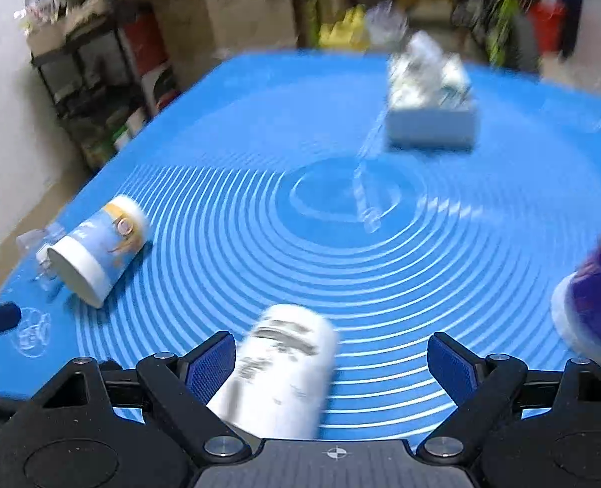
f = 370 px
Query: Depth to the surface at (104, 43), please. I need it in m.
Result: About 0.942 m
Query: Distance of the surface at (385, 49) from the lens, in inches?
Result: About 56.5 in
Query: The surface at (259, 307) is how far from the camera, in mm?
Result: About 278 mm
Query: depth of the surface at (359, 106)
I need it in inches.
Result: About 17.6 in
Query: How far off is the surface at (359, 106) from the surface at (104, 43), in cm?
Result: About 97.7 cm
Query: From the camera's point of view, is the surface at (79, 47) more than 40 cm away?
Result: Yes
